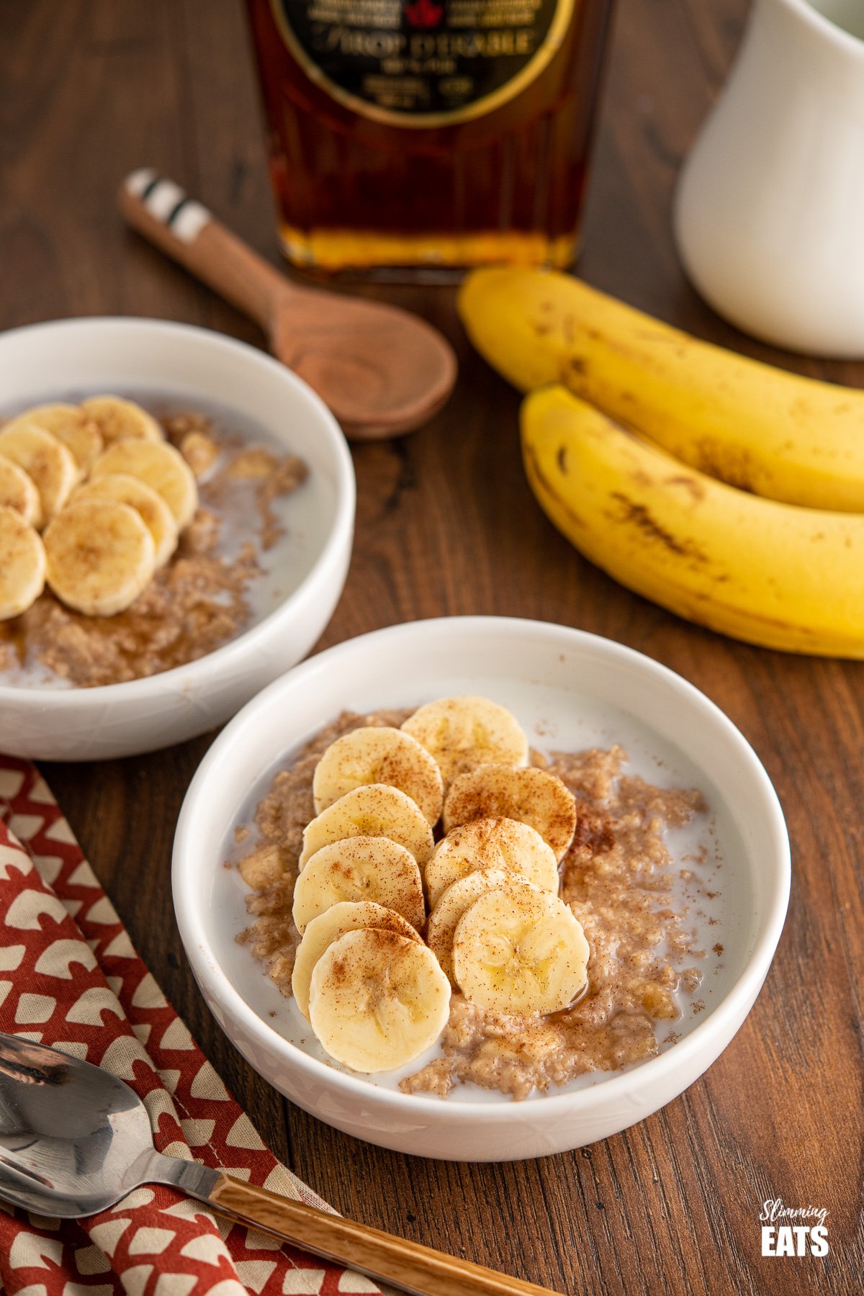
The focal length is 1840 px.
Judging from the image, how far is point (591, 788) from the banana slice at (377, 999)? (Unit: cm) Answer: 9.4
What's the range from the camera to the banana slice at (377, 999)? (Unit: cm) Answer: 43.7
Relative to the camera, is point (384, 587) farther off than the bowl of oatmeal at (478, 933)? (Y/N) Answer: Y.
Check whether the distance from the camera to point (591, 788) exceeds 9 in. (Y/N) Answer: Y.
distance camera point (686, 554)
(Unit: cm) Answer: 55.4
